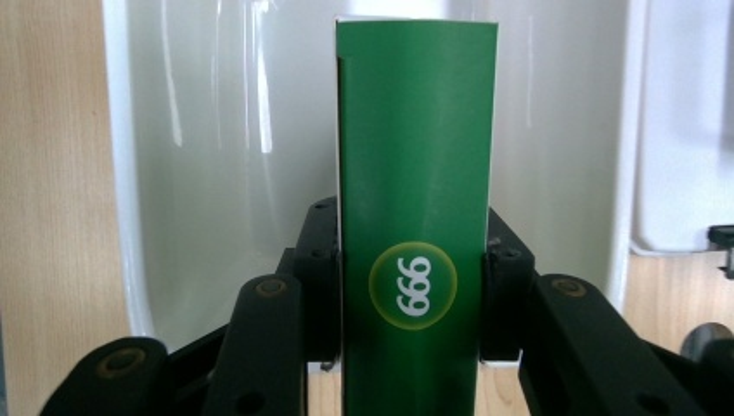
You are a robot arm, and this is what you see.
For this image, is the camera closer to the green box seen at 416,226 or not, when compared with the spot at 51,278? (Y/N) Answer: Y
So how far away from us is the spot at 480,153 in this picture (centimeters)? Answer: 7.1
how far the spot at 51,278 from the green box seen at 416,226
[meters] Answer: 0.278
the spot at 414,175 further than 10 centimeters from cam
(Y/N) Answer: N
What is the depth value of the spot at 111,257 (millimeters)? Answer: 245
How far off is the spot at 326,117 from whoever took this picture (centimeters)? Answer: 24.8
